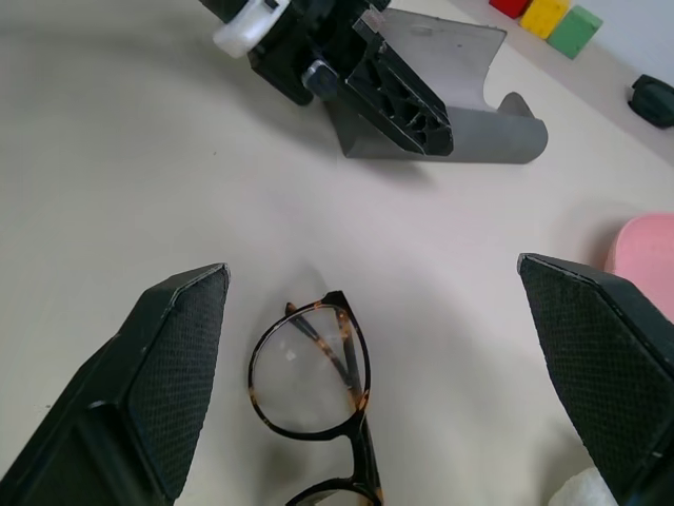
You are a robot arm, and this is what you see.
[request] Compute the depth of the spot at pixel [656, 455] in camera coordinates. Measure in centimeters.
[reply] 6.1 centimeters.
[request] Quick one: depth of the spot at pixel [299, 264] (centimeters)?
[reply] 19.5 centimeters.
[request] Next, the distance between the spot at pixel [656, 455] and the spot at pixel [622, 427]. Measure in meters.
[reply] 0.006 meters.
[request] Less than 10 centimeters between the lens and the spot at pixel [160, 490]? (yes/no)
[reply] Yes.
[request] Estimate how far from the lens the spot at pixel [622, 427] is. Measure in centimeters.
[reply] 6.6 centimeters.
